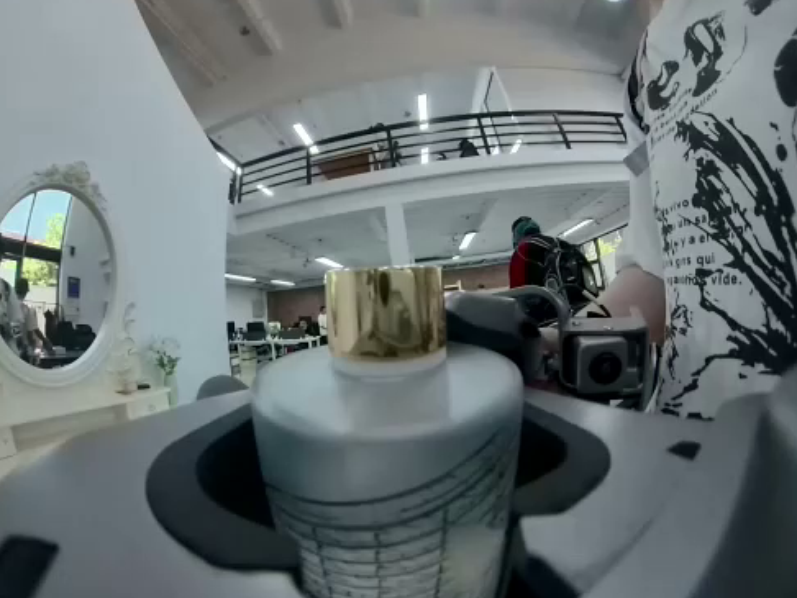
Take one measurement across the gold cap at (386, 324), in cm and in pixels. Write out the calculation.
Physical span: about 2.7 cm
Opposite edges: (383, 267), (388, 360)
Span in the image = sqrt((388 - 383)^2 + (360 - 267)^2) = 93 px
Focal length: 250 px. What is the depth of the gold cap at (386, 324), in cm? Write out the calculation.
Depth = focal length * physical span / span in the image = 250 * 2.7 / 93 = 7.3 cm
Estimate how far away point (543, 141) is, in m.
3.059
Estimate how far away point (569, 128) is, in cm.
306.7
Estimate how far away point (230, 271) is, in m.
5.303
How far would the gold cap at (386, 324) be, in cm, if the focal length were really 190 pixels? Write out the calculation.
Depth = focal length * physical span / span in the image = 190 * 2.7 / 93 = 5.5 cm
